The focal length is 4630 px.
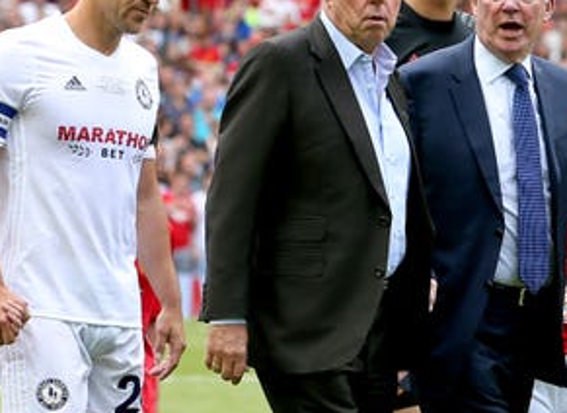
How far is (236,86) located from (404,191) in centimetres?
61

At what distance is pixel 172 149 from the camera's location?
5756 cm

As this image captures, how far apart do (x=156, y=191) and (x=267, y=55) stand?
1.72 metres

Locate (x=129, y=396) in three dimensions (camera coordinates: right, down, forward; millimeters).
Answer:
(-452, 558, 13604)

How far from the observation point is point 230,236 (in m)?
12.5

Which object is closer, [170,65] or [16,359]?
[16,359]

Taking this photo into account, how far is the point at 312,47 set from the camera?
508 inches

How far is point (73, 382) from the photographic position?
43.0 ft

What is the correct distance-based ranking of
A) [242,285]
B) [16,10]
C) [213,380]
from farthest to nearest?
[16,10]
[213,380]
[242,285]

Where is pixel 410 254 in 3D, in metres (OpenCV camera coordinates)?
(0.36, 0.14, 13.16)

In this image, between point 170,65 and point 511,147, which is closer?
point 511,147

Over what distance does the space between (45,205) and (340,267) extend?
40.3 inches

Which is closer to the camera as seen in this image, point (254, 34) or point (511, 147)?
point (511, 147)

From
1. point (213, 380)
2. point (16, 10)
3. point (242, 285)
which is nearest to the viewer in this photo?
point (242, 285)

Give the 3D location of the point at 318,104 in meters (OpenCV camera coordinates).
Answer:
(0.10, -0.28, 12.81)

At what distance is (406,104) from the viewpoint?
1348cm

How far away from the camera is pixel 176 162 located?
57.0 metres

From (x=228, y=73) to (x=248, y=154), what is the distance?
48356 mm

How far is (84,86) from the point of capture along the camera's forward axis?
1333 centimetres

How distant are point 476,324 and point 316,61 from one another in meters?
0.97

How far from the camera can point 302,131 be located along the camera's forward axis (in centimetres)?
1279

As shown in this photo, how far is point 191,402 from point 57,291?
77.2 feet

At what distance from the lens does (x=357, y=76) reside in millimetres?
13039
